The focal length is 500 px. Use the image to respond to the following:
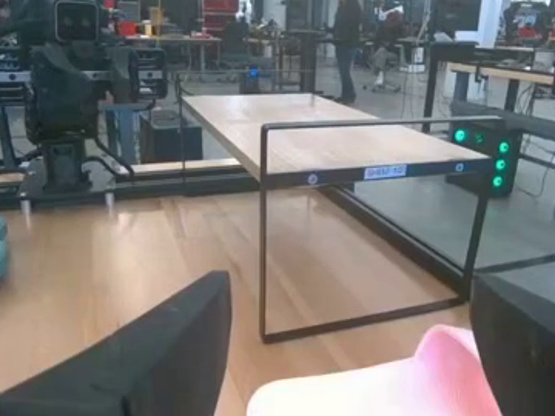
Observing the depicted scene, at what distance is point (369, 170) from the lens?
0.390 metres

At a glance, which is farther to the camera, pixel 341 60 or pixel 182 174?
pixel 341 60

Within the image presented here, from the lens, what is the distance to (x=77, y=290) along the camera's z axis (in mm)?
503

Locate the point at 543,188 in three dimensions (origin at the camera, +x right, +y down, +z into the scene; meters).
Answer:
(1.803, -0.131, 3.321)

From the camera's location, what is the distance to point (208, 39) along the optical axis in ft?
12.640

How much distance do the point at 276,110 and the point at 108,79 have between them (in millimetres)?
201

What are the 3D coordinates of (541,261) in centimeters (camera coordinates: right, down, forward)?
(136.3, 27.4, 251.3)

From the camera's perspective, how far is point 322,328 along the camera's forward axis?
1.441 ft

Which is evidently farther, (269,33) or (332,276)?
(269,33)

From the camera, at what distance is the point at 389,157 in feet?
1.336

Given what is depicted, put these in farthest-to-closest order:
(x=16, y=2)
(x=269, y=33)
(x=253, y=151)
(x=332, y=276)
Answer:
(x=269, y=33)
(x=16, y=2)
(x=332, y=276)
(x=253, y=151)

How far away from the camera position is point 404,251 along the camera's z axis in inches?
22.88

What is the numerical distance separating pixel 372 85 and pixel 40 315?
12.435 feet

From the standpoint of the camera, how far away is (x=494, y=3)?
352.6cm

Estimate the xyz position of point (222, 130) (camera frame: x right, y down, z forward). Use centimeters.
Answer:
(-5.5, -7.8, 51.7)

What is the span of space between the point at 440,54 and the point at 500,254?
5.416ft

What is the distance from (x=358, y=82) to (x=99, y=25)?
3595mm

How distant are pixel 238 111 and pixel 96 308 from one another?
28.7 cm

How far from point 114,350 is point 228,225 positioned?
584 millimetres

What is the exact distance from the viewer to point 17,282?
0.516 meters

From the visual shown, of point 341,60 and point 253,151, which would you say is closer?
point 253,151

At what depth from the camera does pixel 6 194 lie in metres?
0.719

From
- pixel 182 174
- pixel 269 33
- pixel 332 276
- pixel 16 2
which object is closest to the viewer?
pixel 332 276
